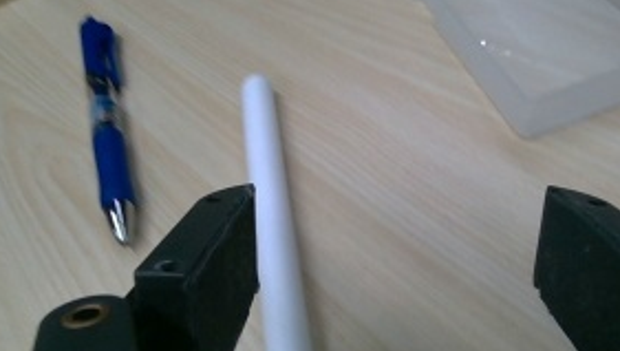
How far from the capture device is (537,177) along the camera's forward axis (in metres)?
0.15

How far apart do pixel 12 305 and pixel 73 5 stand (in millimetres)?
185

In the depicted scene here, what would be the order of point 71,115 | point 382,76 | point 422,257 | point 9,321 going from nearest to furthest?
point 422,257 < point 9,321 < point 382,76 < point 71,115

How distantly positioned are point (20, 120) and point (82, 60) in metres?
0.04

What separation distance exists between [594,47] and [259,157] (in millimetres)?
135

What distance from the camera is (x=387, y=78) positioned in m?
0.19

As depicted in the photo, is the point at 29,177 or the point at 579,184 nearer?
the point at 579,184

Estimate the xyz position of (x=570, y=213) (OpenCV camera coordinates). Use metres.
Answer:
(0.047, 0.007, 0.083)

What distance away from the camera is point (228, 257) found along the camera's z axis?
8.1 cm

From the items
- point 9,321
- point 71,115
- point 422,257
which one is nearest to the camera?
point 422,257

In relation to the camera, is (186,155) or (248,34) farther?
(248,34)

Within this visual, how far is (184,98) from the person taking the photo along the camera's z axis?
21.3cm

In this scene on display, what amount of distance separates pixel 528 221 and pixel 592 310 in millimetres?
69

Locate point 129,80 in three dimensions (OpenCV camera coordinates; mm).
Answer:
(-83, -44, 230)

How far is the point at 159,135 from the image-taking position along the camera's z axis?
0.665 ft

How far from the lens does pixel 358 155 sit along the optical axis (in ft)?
0.56

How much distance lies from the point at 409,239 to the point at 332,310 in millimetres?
32

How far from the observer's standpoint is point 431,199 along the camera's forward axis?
154 millimetres

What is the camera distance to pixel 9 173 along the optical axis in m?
0.21

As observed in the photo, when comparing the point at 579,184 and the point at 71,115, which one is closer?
the point at 579,184

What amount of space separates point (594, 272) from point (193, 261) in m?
0.06

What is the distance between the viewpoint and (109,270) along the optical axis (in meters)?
0.17

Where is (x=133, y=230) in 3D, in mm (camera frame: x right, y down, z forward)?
(-61, 19, 172)
